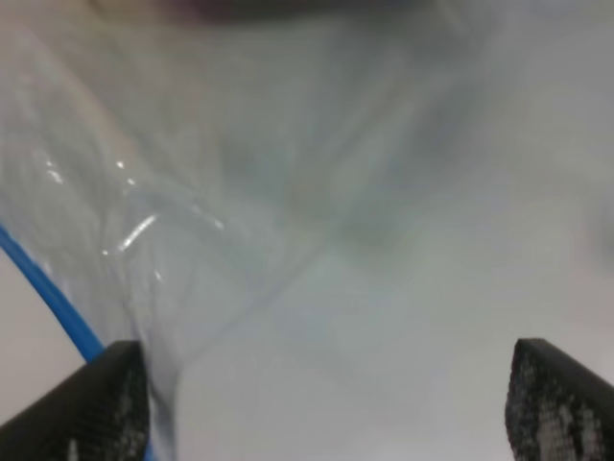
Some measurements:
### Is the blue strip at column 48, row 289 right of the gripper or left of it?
left

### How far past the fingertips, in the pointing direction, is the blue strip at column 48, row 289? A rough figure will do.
11 centimeters

